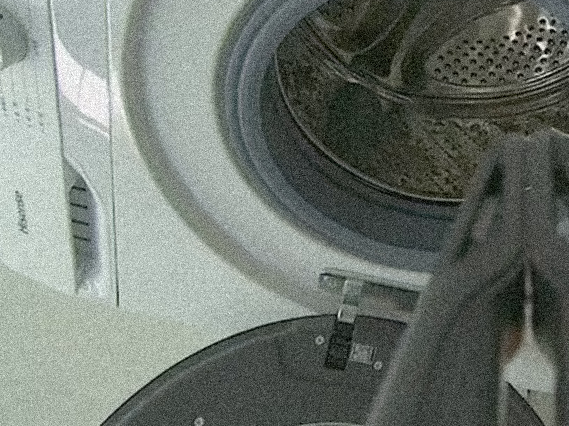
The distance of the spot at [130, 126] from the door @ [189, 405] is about 24.0 cm.
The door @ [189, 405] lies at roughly 65.5 cm from the camera.
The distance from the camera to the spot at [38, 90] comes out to 59.1 cm.
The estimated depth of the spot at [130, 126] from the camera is 58.5 cm.
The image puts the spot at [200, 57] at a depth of 53.9 cm.
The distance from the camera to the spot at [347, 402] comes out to 64.9 cm.
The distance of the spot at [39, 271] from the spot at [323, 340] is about 27.8 cm.
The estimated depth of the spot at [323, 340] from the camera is 66.7 cm.
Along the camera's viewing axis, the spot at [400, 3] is 86.6 cm out.
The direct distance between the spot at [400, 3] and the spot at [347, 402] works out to 49.1 cm.
